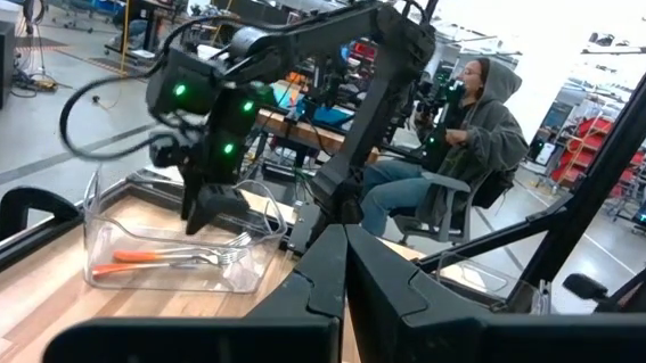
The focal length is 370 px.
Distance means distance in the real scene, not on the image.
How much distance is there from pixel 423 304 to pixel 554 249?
0.668 meters

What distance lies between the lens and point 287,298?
0.063m

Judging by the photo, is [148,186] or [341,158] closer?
[341,158]

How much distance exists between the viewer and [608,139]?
1.843 feet

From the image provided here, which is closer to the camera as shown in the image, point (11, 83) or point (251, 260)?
point (251, 260)

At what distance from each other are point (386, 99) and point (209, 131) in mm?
285

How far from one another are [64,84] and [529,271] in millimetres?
4396

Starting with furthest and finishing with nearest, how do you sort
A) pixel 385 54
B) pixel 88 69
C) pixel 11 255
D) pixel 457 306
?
pixel 88 69 > pixel 385 54 > pixel 11 255 > pixel 457 306

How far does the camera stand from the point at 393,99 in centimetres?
59.0

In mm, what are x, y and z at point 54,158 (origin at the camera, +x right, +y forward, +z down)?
(-1819, 2417, -154)

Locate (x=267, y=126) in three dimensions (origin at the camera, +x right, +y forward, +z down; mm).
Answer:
(-258, 1687, -251)

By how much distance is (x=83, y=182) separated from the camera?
228.6cm

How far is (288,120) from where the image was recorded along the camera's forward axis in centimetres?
168.5

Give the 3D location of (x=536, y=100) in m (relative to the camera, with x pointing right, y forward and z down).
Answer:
(2.730, 4.771, -1.038)

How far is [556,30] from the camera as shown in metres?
4.555

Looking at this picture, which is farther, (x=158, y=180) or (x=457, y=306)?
(x=158, y=180)

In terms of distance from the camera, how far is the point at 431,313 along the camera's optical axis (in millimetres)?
59

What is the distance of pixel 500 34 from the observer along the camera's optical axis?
15.588ft

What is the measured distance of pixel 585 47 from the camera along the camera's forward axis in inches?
177.63

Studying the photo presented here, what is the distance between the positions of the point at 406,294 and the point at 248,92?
0.410 meters

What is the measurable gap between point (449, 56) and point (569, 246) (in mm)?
4937

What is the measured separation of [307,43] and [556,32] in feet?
17.326

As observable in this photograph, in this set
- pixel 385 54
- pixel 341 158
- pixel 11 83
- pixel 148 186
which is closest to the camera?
pixel 385 54
